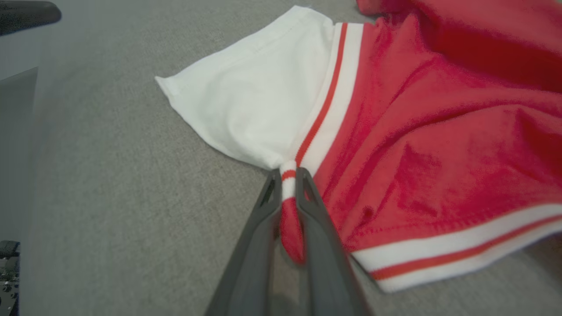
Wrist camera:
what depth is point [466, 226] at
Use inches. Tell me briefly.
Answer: Close to 3.5 inches.
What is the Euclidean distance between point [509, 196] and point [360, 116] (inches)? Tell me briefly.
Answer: roughly 2.9 inches
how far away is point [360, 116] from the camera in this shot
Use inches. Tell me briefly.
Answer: The camera is 4.7 inches from point [360, 116].
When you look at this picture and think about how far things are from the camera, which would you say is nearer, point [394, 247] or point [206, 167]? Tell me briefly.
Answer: Point [394, 247], by the look of it.
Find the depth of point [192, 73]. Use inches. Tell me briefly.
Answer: That's 6.1 inches.
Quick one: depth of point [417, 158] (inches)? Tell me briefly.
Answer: Looks like 4.0 inches.
